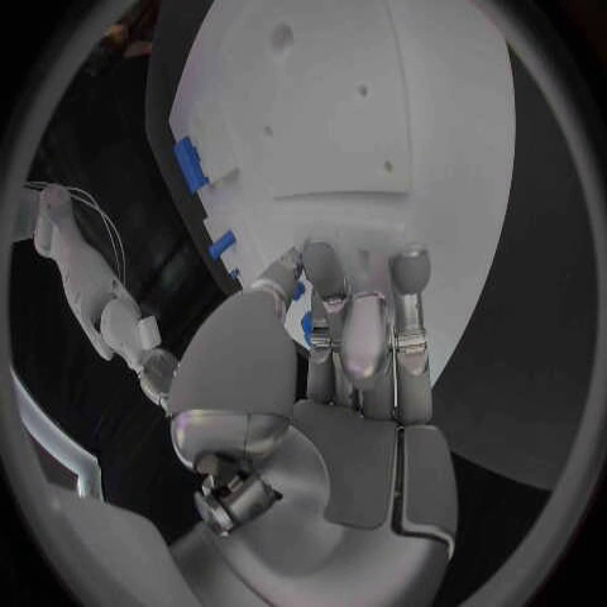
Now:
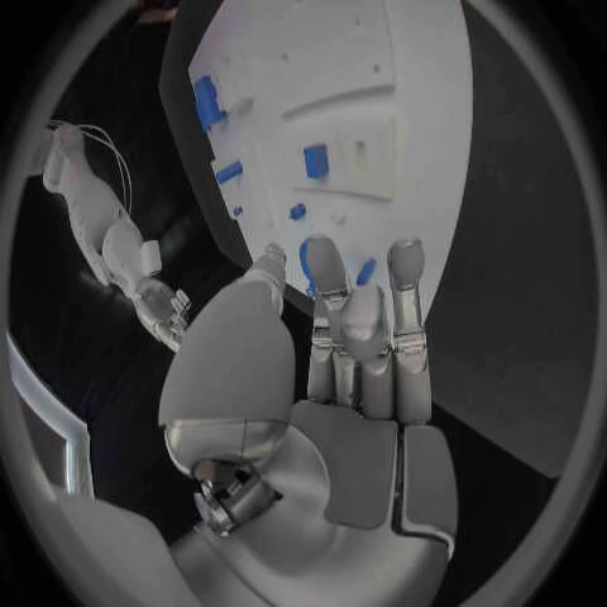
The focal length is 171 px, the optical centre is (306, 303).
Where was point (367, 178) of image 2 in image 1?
[374, 285]
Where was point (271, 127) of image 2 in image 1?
[262, 205]
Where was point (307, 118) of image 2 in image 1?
[303, 205]
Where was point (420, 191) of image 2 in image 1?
[432, 300]
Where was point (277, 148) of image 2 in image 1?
[271, 228]
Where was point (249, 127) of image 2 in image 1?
[238, 199]
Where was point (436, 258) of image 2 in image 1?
[444, 353]
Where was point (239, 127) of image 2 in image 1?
[228, 196]
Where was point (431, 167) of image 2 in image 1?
[447, 280]
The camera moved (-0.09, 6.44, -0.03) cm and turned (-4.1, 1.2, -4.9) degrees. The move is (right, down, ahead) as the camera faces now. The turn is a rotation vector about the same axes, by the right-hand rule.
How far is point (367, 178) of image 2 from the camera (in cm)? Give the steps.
Match in image 1: (374, 285)
Lens distortion: too large to triangulate
Depth by eye ≈ 11.7 cm
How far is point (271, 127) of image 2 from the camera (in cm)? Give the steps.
Match in image 1: (262, 205)
Lens distortion: too large to triangulate
Depth by eye ≈ 15.1 cm
